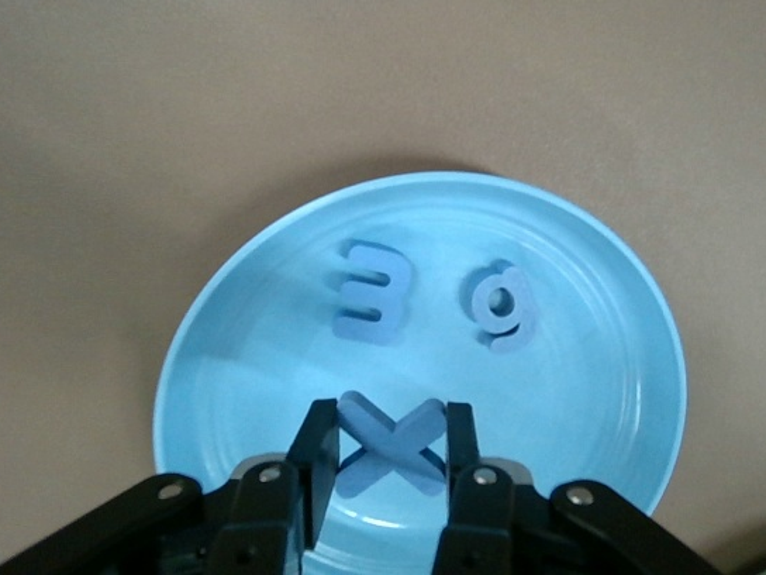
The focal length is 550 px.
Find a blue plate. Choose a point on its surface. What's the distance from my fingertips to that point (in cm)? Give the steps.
Where the fingertips would meet: at (391, 449), depth ≈ 16.4 cm
Blue plate: at (582, 402), depth ≈ 22.8 cm
Ahead = object depth - fingertip depth = 22.8 - 16.4 = 6.4 cm
Right of the fingertips ≈ 7.6 cm
Down from the fingertips ≈ 0.5 cm
Total distance = sqrt(ahead^2 + right^2 + down^2) = sqrt(6.4^2 + 7.6^2 + 0.5^2) = 9.9 cm
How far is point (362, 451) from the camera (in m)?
0.15
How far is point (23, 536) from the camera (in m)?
0.22
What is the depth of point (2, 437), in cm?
20.7
